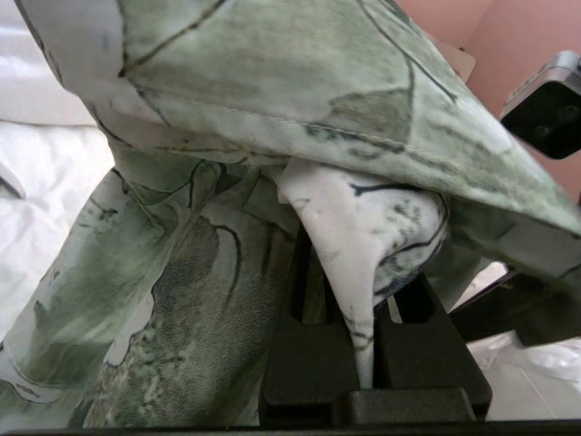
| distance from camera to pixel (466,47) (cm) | 225.6 |
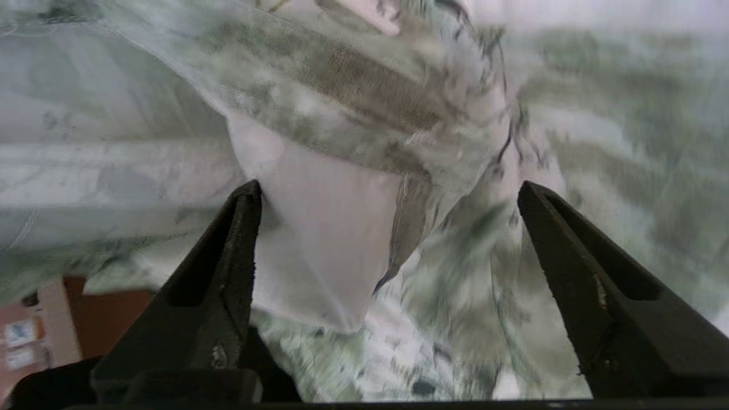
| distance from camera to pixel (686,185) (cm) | 13.0 |
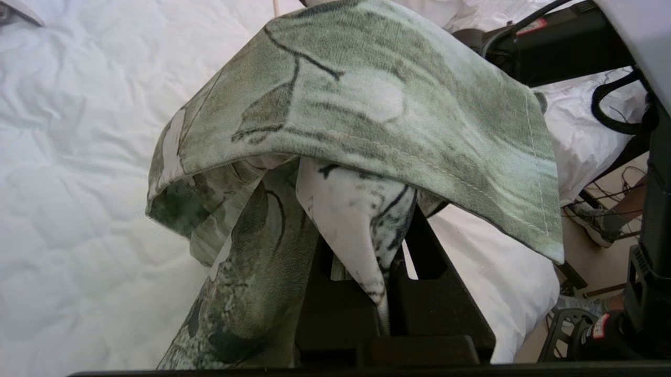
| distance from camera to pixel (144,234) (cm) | 39.0 |
